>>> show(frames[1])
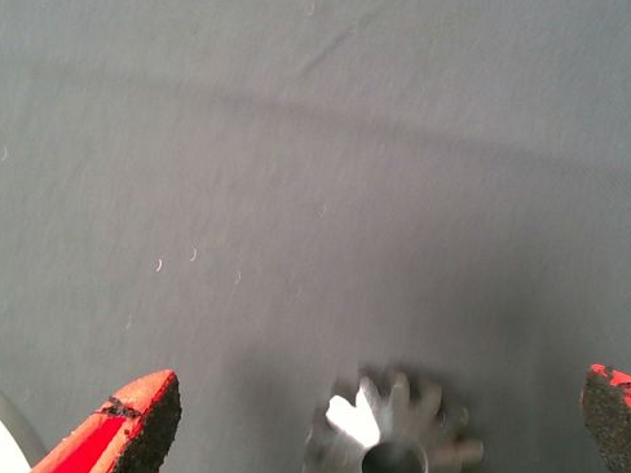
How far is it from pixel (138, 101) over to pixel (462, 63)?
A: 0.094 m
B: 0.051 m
A

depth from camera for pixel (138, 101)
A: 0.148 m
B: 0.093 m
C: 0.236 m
A

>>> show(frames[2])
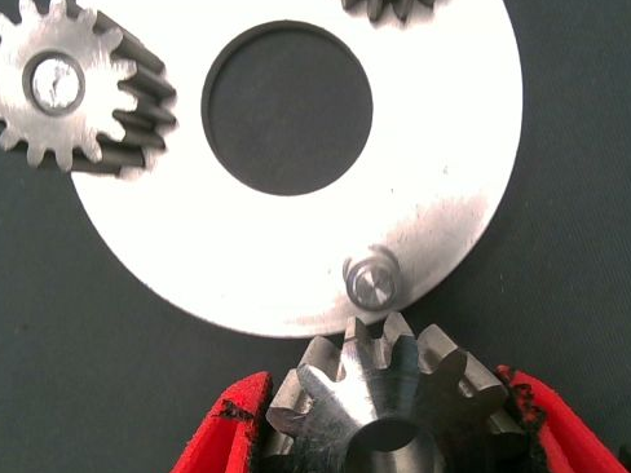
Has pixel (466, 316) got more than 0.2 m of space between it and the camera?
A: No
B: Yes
A

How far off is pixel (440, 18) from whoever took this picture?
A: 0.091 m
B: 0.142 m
B

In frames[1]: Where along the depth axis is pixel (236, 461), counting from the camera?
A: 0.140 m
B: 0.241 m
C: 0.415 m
A

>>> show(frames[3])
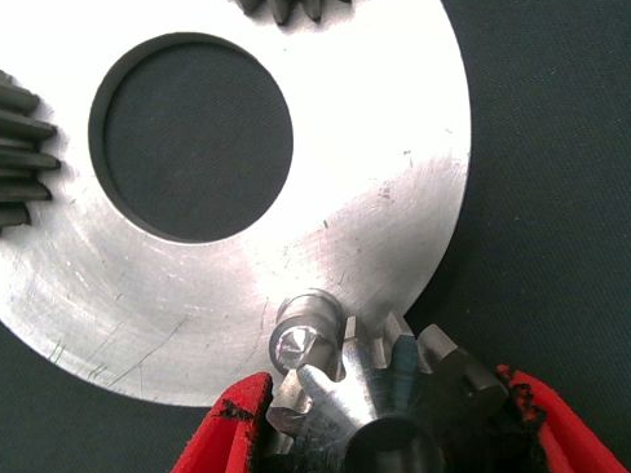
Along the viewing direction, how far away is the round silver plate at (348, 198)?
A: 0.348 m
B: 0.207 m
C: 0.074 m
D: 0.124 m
D

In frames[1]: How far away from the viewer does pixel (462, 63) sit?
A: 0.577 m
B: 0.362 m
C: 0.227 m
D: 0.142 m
D

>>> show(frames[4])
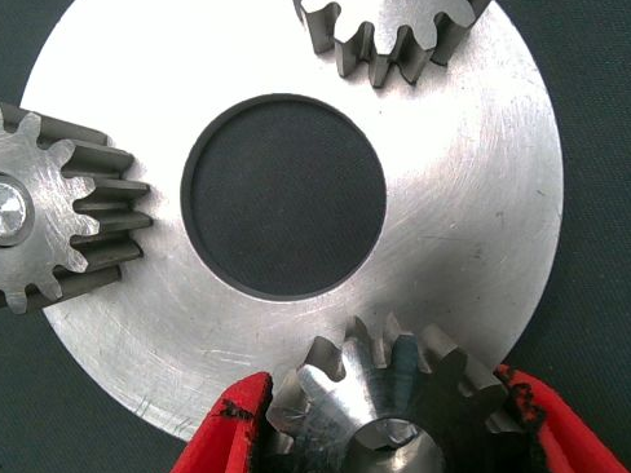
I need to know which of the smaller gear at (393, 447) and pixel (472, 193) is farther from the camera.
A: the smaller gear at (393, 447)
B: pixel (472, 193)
B

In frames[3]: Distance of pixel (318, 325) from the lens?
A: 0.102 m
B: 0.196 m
A

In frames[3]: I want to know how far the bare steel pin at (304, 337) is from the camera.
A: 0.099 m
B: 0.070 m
A

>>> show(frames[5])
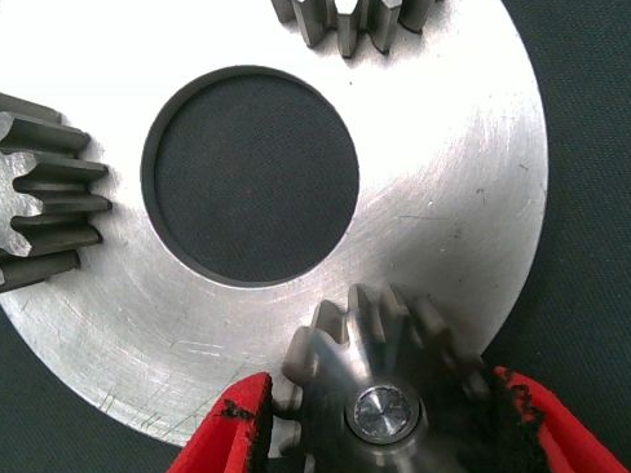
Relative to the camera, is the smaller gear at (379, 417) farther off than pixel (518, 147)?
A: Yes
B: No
B

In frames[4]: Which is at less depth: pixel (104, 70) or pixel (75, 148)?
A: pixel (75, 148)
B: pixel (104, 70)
A

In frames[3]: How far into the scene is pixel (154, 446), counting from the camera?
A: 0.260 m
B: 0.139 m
B

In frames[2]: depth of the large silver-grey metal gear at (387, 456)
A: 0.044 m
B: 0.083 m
B

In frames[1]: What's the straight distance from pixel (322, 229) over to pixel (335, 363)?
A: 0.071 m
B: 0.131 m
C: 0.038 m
C

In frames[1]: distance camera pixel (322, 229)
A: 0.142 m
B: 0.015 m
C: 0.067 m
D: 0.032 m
A

